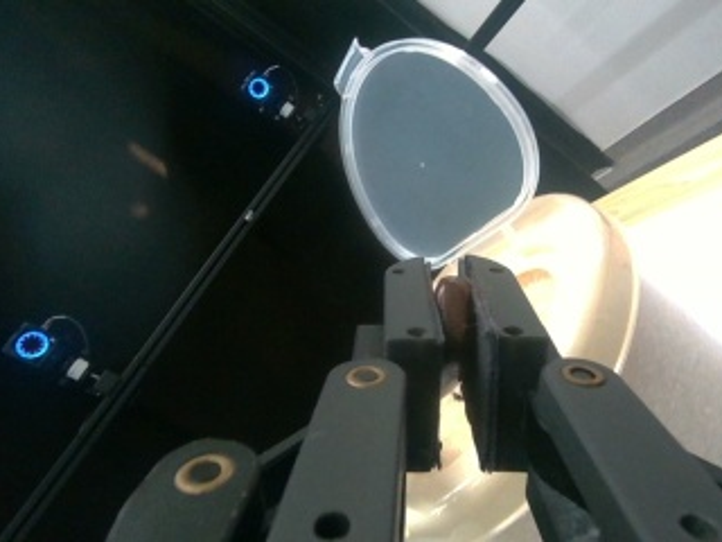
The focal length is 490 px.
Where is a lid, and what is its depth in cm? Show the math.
Pixel: (438, 147)
Edges: (367, 49), (488, 232)
Apparent span = sqrt((488 - 367)**2 + (232 - 49)**2) = 219 px
Actual span ~ 12.8 cm
Distance from the camera = focal length * actual span / apparent span = 490 * 12.8 / 219 = 28.6 cm
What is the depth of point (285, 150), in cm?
149.4
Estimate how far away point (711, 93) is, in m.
1.701
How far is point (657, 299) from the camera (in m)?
0.229
